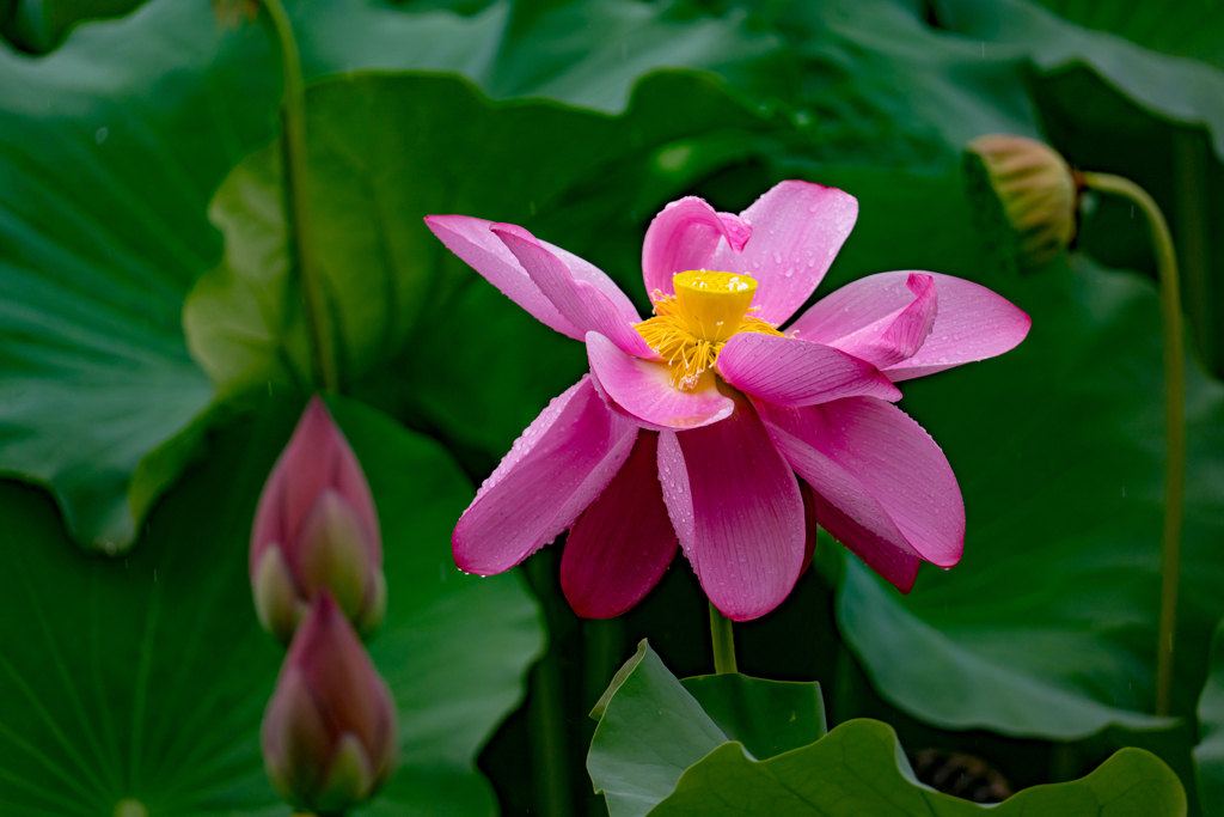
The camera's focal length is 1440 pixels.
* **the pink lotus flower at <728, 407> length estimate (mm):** 199
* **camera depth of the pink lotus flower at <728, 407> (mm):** 473
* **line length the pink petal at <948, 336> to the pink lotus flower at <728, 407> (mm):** 80
